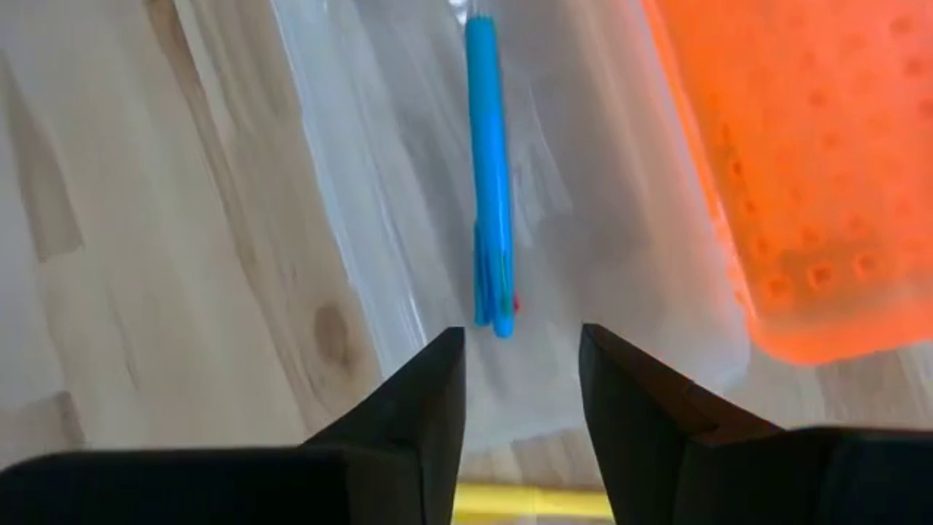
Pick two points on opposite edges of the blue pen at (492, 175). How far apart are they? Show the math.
True span ≈ 1.4 cm
Edge pixels: (473, 177), (508, 175)
Apparent span = √((508 - 473)² + (177 - 175)²) = 35 px
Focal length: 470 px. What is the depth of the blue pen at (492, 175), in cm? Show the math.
Distance = focal length × true span / apparent span = 470 × 1.4 / 35 = 18.8 cm
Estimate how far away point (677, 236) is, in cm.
19.7
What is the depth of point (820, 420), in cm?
19.1
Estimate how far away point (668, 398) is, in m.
0.07
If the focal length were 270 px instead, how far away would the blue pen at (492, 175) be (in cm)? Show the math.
Distance = focal length × true span / apparent span = 270 × 1.4 / 35 = 10.8 cm
